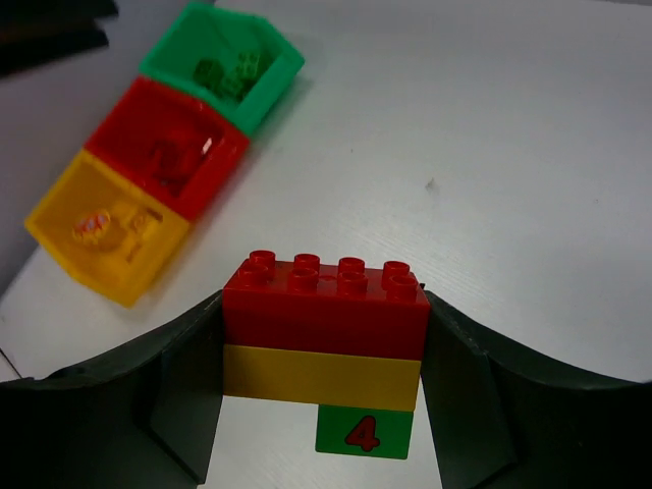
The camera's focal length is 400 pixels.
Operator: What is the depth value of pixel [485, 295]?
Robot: 13.6in from the camera.
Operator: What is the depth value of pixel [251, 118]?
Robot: 18.4in from the camera.
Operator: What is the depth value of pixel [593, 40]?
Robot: 15.5in from the camera.
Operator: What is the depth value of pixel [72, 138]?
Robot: 24.1in from the camera.
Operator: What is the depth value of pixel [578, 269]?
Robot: 12.9in from the camera.
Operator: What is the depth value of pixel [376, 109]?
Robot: 17.8in from the camera.
